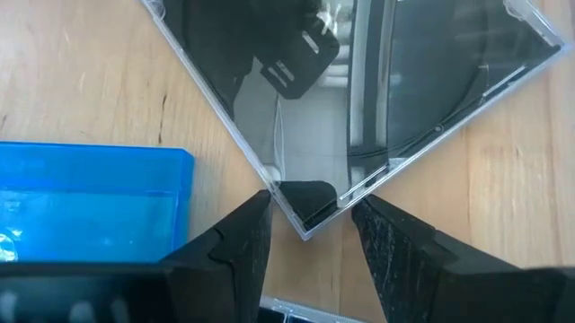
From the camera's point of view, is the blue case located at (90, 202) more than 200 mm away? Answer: No
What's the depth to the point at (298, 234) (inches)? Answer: 4.0 in
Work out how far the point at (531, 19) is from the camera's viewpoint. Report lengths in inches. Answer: 4.3 in
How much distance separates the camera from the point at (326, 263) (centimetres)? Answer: 9.9 cm
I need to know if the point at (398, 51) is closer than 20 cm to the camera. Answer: Yes
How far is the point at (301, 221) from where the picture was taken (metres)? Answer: 0.101 m
